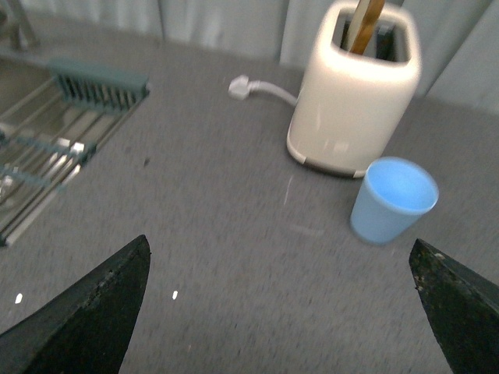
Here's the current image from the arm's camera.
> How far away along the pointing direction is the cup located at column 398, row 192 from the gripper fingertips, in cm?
About 25 centimeters.
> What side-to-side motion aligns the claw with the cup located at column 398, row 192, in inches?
7 inches to the right.
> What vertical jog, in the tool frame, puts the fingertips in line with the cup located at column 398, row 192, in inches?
5 inches down.
